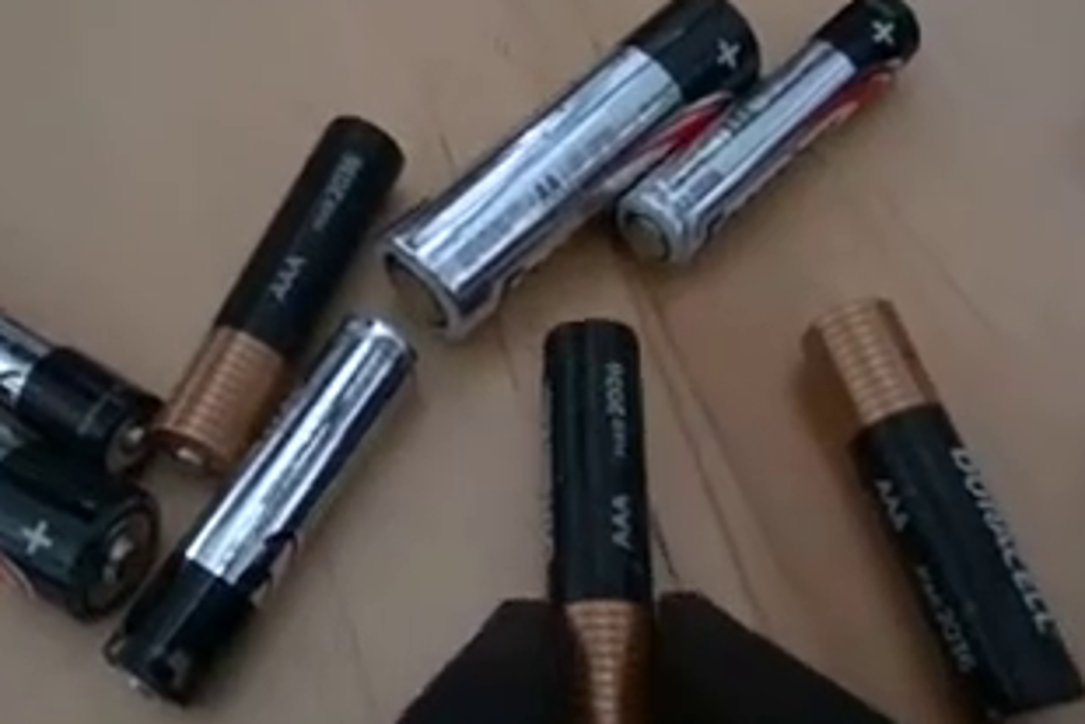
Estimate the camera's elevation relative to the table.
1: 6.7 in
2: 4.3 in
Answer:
2
